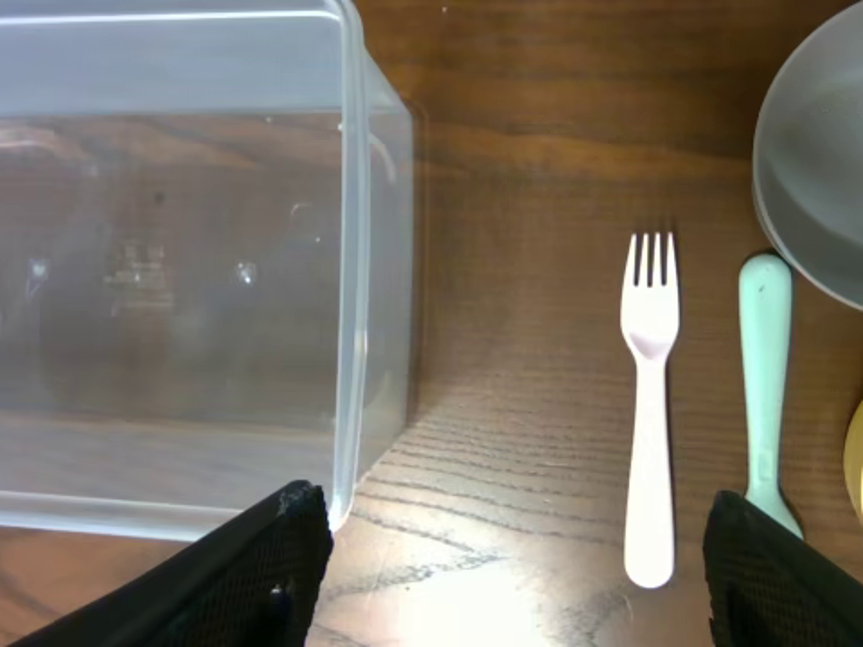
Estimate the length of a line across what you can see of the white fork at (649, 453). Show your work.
Actual span ≈ 16.0 cm
Endpoints: (649, 238), (649, 586)
Span in pixels = 586 - 238 = 348 px
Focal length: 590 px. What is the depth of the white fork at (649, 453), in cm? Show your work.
Depth = focal length · actual span / span in pixels = 590 · 16.0 / 348 = 27.1 cm
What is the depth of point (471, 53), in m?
0.275
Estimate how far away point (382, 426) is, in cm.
27.9
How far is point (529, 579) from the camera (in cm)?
27.9
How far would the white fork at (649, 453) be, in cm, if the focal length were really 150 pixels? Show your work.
Depth = focal length · actual span / span in pixels = 150 · 16.0 / 348 = 6.9 cm
